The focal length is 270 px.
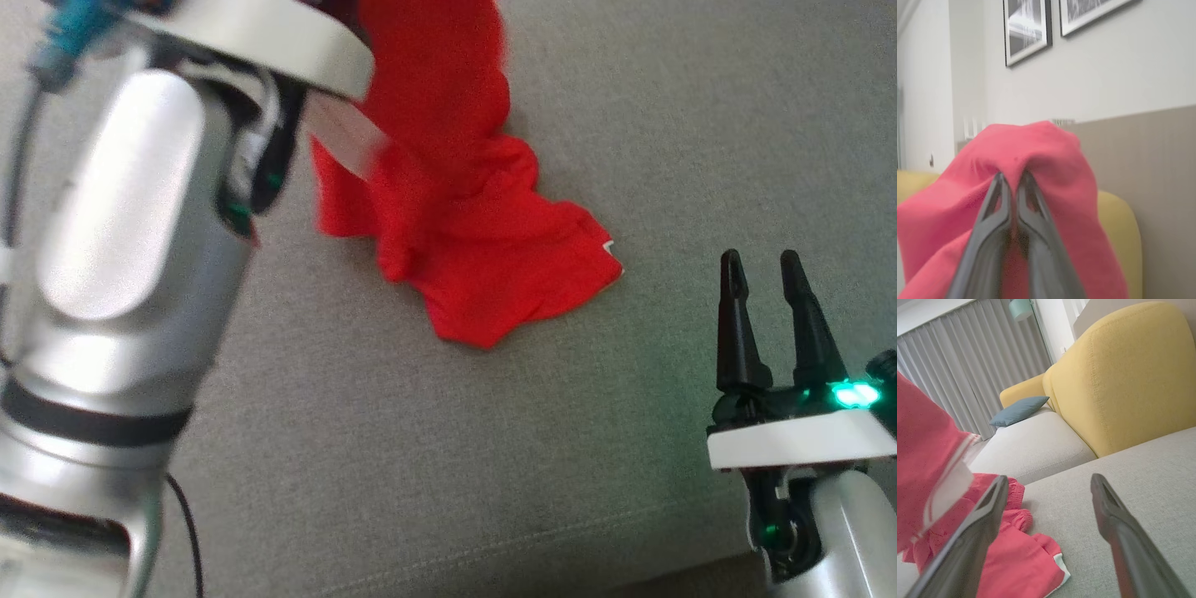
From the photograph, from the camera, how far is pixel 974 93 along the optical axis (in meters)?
1.89

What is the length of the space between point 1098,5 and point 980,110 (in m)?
1.06

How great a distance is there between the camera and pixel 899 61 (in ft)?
9.63

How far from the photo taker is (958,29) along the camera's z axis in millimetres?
1836

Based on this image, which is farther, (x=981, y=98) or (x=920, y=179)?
(x=981, y=98)

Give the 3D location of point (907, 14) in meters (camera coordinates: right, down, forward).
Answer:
(-1.420, -1.390, 2.556)

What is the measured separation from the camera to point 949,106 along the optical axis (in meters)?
1.80

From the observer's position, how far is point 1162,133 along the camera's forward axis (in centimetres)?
74.8

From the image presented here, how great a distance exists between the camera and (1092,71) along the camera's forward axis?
1.25m

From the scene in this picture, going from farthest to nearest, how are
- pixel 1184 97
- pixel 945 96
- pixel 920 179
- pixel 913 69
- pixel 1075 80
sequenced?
pixel 913 69
pixel 945 96
pixel 920 179
pixel 1075 80
pixel 1184 97

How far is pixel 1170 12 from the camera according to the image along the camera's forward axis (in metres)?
0.98

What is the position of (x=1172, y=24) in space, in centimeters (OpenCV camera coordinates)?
(43.5, -43.5, 98.1)

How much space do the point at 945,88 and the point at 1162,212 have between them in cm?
166.0

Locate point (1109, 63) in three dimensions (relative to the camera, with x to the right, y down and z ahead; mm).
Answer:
(262, -364, 1175)

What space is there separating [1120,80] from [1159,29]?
0.722 feet

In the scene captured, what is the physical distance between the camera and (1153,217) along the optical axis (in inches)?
30.32

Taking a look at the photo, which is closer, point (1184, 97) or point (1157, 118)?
point (1157, 118)

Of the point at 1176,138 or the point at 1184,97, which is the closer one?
the point at 1176,138

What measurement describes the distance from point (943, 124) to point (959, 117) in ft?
0.67

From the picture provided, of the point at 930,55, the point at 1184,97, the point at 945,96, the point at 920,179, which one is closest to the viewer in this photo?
the point at 1184,97

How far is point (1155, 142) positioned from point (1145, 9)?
59.3cm

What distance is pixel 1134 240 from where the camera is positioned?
0.73 meters

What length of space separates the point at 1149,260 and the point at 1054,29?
116.8 centimetres
